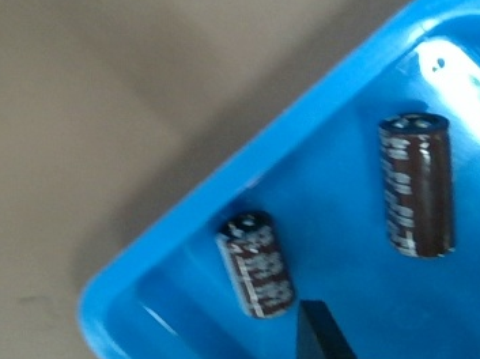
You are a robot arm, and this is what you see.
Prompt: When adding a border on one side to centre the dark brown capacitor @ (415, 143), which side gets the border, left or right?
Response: Right.

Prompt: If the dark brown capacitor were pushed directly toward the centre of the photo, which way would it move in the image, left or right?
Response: Left.

